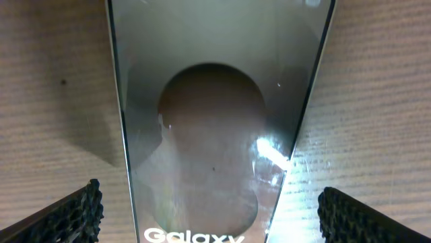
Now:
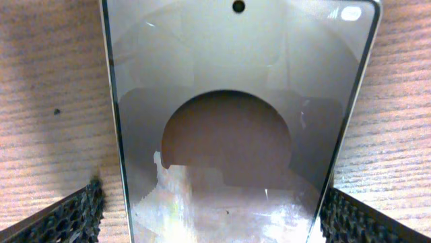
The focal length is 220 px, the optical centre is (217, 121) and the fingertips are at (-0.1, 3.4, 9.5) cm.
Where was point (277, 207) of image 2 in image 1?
[255, 165]
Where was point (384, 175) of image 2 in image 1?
[343, 139]
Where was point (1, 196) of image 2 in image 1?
[13, 158]
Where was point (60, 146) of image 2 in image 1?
[67, 113]
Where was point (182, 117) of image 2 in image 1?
[176, 88]
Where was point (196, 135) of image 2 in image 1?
[187, 103]
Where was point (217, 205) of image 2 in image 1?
[205, 164]
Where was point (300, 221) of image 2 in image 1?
[274, 175]
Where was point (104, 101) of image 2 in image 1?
[105, 73]
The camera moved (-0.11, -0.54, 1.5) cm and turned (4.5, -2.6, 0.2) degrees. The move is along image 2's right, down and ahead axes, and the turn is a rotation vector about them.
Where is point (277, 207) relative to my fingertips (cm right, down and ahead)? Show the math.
Match in image 1: (255, 165)
Lens distortion: small
With the camera's turn undone = (255, 165) rotated by (-4.5, 2.6, -0.2) degrees = (266, 184)
Disparity in y = 184 - 207 = -23 px
Pixels from centre = 184 - 121 = 63 px
Depth = (focal length × move down - pixels from centre × move ahead) / disparity = (220 × (-0.54) - 63 × 1.5) / (-23) = (-118.8 - 94.5) / (-23) = -213.3 / (-23) = 9.3 cm
Right of the camera = (x - centre x) × depth / focal length = (277 - 217) × 9.3 / 220 = 2.5 cm
Down from the camera = (y - centre y) × depth / focal length = (207 - 121) × 9.3 / 220 = 3.6 cm
From the fingertips = (right, down, depth) - fingertips = (2.5, 3.6, 9.3) - (-0.1, 3.4, 9.5) = (2.6, 0.2, -0.2) cm
If I closed now, would that point be between the fingertips? maybe
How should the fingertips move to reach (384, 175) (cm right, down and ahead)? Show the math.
Match in image 1: (343, 139)
Lens distortion: small
With the camera's turn undone = (343, 139) rotated by (-4.5, 2.6, -0.2) degrees = (358, 157)
Disparity in x = 358 - 384 = -26 px
Pixels from centre = 358 - 217 = 141 px
Depth = (focal length × move right - pixels from centre × move ahead) / disparity = (220 × (-0.11) - 141 × 1.5) / (-26) = (-24.2 - 211.5) / (-26) = -235.7 / (-26) = 9.1 cm
Right of the camera = (x - centre x) × depth / focal length = (384 - 217) × 9.1 / 220 = 6.9 cm
Down from the camera = (y - centre y) × depth / focal length = (175 - 121) × 9.1 / 220 = 2.2 cm
From the fingertips = (right, down, depth) - fingertips = (6.9, 2.2, 9.1) - (-0.1, 3.4, 9.5) = (7.0, -1.2, -0.4) cm
If I closed now, would that point be between the fingertips? no
